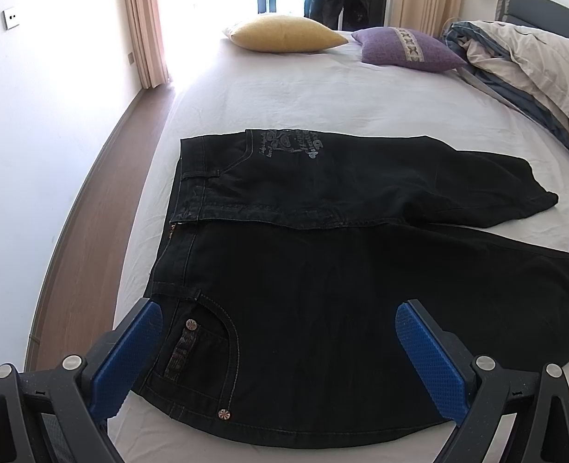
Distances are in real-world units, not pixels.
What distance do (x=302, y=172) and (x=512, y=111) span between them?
3.751 feet

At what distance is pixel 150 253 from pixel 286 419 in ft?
0.819

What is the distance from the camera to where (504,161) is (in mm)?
503

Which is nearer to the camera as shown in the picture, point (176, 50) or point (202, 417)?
point (202, 417)

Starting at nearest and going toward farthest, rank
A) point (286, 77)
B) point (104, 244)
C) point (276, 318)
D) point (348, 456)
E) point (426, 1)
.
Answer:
point (348, 456) → point (276, 318) → point (286, 77) → point (104, 244) → point (426, 1)

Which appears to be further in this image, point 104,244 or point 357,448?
point 104,244

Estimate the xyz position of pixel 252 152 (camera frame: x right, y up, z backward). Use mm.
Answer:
(-52, 127, -448)

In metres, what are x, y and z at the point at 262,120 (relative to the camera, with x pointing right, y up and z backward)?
(-0.046, 0.233, -0.575)

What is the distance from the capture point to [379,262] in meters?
0.324

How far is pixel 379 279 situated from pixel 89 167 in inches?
68.03

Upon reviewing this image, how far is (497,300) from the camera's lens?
301 millimetres

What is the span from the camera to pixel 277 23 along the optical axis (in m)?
0.884

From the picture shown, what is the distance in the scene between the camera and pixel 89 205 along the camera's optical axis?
1.347 m

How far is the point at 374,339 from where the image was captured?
0.881 feet

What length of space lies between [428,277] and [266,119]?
0.447m

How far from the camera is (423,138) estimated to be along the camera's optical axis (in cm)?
52.6

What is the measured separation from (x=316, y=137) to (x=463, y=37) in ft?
4.038

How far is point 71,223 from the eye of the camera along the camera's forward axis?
1238 mm

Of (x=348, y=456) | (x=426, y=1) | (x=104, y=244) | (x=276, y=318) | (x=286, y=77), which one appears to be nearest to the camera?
(x=348, y=456)

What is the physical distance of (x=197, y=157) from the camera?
43.5 cm

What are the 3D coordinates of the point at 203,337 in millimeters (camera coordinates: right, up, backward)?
(-76, -100, -252)

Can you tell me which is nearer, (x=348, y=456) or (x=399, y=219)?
(x=348, y=456)

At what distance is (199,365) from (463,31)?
160.4 cm
